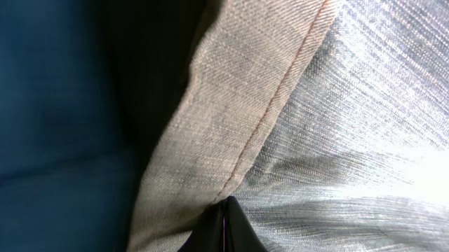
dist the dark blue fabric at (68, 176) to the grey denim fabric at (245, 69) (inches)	2.4
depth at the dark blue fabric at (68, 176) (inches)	2.5
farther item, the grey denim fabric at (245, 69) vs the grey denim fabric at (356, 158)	grey denim fabric at (356, 158)
